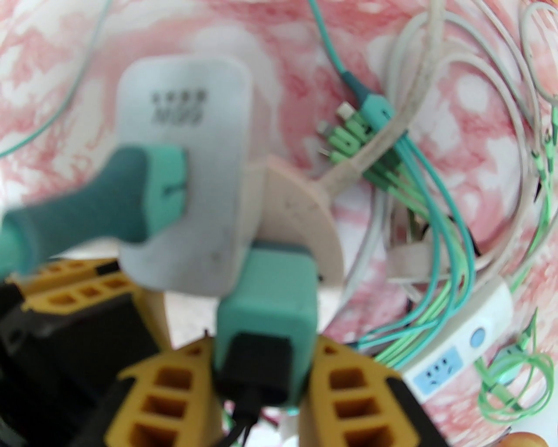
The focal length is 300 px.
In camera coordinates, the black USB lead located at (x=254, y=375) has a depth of 5.5 cm.
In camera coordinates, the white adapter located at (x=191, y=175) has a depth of 6.2 cm.
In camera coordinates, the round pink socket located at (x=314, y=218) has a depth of 10.7 cm.
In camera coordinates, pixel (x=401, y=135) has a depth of 11.4 cm.
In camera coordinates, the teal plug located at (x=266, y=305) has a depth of 6.7 cm.
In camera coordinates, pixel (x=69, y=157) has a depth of 13.8 cm.
